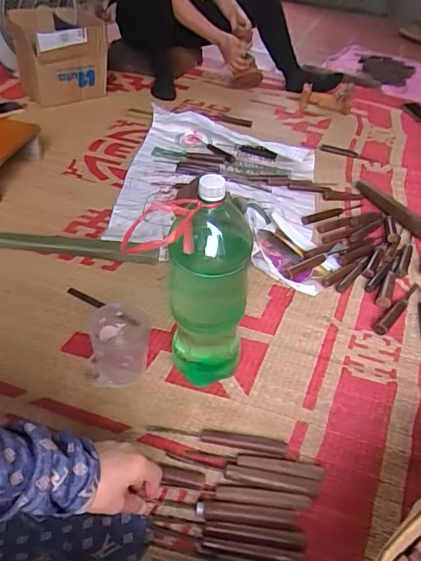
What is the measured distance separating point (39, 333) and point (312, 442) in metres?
0.454

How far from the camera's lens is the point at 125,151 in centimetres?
117.6

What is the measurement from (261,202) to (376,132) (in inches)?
22.95

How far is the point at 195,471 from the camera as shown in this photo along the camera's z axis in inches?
22.49

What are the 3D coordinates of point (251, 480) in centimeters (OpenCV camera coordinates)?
(5.1, 25.2, 56.0)

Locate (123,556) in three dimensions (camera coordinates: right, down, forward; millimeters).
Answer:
(-95, 303, 490)

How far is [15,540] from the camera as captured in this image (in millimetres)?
483

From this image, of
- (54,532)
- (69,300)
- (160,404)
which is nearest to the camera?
(54,532)

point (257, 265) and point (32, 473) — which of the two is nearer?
point (32, 473)

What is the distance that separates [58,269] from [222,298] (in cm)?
40.4

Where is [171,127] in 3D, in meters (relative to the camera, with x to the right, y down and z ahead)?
(-0.108, -0.426, 1.238)

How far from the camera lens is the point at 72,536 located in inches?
19.42

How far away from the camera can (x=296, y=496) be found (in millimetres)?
547

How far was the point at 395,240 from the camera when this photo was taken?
0.955 meters

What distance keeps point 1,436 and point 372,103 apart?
60.37 inches

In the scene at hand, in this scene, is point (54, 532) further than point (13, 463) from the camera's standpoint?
Yes

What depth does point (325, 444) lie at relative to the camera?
2.026 feet

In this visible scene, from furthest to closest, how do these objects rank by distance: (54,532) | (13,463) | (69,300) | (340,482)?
1. (69,300)
2. (340,482)
3. (54,532)
4. (13,463)

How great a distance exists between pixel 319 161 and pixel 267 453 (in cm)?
81.8

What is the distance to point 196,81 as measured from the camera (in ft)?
5.266

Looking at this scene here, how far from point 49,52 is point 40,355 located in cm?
94.3

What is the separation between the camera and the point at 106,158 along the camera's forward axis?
115.2 cm
